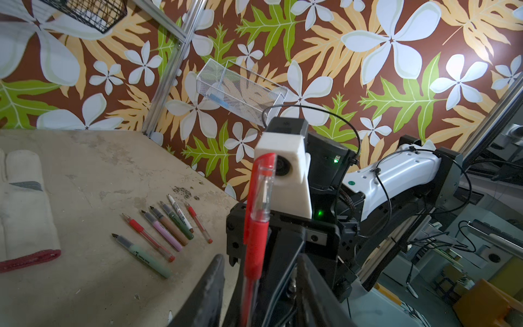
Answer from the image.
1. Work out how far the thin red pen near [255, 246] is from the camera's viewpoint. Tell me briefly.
Depth: 90 mm.
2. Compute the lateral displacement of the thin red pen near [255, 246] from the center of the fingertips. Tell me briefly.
2 mm to the left, approximately.
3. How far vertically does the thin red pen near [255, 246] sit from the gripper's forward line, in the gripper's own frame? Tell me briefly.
About 13 mm up.
